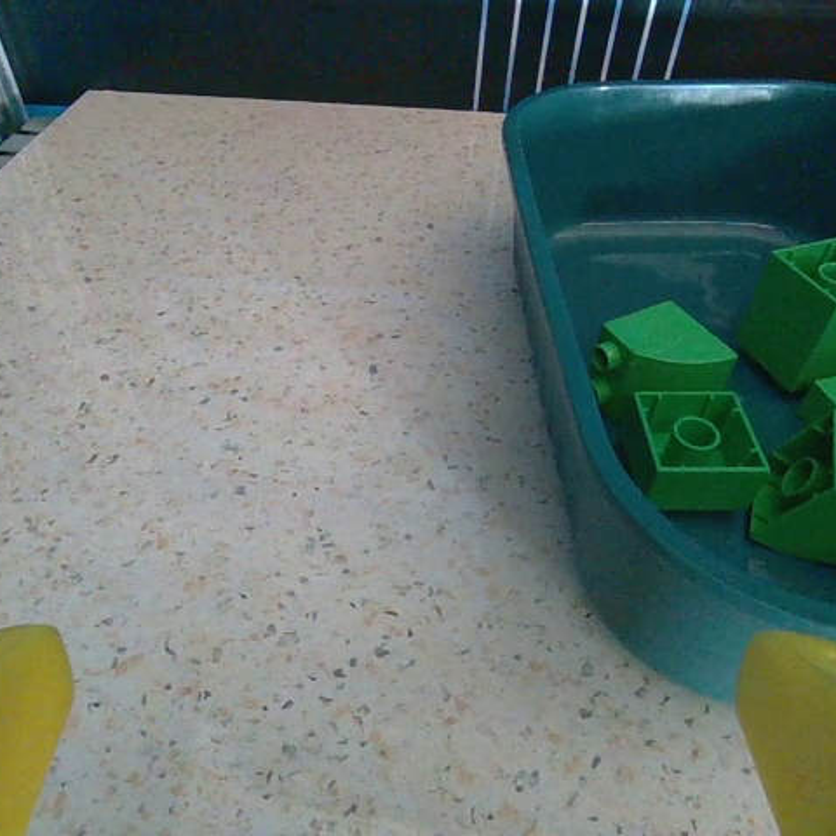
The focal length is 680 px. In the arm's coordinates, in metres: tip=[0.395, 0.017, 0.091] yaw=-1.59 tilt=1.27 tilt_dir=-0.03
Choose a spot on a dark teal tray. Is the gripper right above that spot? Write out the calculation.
Dark teal tray: at (586, 469)
Spot straight below the gripper: (389, 830)
Offset right in the picture ≈ 0.040 m
Offset up in the picture ≈ 0.056 m
Picture right, in the arm's axes = (cos(yaw), sin(yaw)) = (cos(-1.59), sin(-1.59)) = (-0.019, -1.000)
Picture up, in the arm's axes = (-sin(yaw), cos(yaw)) = (1.000, -0.019)
Move = offset right * picture right + offset up * picture up = 0.040 * (-0.019, -1.000) + 0.056 * (1.000, -0.019) = (0.055, -0.041) m
Goal = tip + move = (0.395, 0.017) + (0.055, -0.041) = (0.450, -0.024) m
Distance to move = sqrt(0.055^2 + (-0.041)^2) = 0.069 m
Lined up (within 0.02 m)? 0.069 >= 0.02, so no
